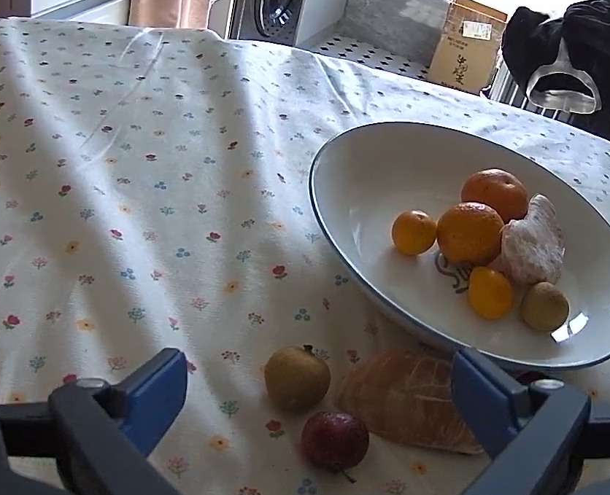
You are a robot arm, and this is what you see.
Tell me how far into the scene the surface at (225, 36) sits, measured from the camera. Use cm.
About 163.3 cm
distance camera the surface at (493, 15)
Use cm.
About 236.9 cm
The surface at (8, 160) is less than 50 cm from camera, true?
Yes
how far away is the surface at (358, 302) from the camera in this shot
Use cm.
About 27.7 cm
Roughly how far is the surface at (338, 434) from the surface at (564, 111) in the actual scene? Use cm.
About 123.3 cm
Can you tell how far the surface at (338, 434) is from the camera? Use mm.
About 195 mm
